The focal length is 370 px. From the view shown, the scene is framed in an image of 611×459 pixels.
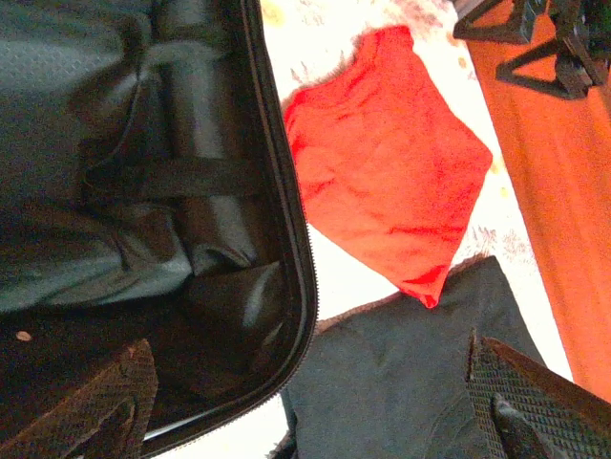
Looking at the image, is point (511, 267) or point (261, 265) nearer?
point (261, 265)

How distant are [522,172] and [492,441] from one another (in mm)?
549

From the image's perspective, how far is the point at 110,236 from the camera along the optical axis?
0.691ft

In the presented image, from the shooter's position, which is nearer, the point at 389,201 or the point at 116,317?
the point at 116,317

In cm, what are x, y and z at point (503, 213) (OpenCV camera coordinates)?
(26.3, -2.0, 49.3)

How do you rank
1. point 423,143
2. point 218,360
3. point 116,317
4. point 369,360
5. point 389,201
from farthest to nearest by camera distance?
point 423,143, point 389,201, point 369,360, point 116,317, point 218,360

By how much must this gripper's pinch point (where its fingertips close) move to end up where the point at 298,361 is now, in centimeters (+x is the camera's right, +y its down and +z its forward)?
(-0.5, 3.0, 8.0)

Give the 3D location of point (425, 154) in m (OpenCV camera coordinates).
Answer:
(0.134, -0.083, 0.416)

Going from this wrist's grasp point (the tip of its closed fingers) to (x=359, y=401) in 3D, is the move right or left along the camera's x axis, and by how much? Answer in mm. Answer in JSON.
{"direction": "right", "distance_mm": 42}

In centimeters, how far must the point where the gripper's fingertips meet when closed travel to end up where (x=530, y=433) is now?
5.0

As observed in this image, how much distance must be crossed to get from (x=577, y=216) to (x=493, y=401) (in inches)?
20.85

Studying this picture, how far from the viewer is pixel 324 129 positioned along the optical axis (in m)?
0.346

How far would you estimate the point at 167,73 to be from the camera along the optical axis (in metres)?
0.225

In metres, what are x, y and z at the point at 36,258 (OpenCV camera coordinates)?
(-0.144, 0.016, 0.197)

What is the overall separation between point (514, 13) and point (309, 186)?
0.208m

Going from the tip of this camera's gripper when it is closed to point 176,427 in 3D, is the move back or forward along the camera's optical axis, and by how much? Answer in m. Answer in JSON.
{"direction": "forward", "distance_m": 0.049}

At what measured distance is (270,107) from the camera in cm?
20.9

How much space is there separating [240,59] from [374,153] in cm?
19.1

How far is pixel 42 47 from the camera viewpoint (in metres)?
0.225

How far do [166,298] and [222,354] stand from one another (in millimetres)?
62

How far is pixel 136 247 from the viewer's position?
213 mm

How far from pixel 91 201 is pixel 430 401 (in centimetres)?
32.2

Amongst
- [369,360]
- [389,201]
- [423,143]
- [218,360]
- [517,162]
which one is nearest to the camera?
[218,360]

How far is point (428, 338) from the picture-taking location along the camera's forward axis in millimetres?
357

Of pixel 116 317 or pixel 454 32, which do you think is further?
pixel 454 32

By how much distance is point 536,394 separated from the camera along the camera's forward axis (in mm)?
68

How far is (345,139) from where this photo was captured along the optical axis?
35.7 centimetres
